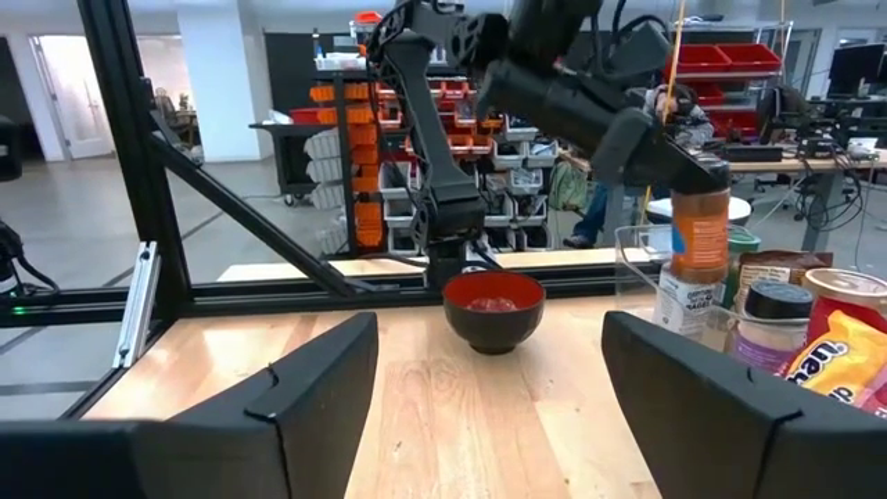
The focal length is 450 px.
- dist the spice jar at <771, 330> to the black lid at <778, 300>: 1.0 in
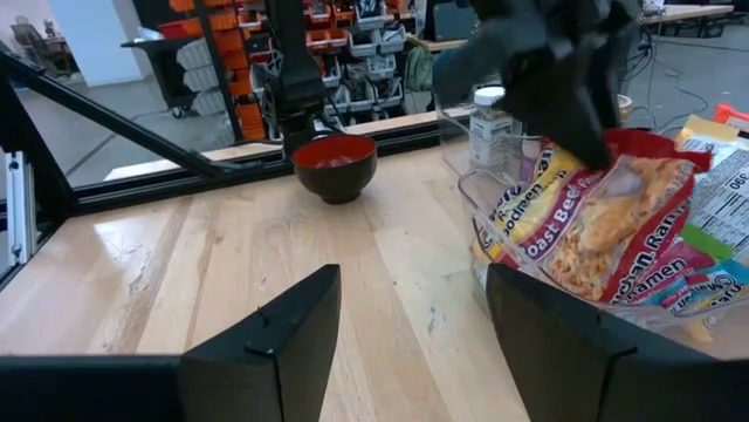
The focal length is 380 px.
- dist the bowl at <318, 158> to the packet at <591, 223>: 15.6 in
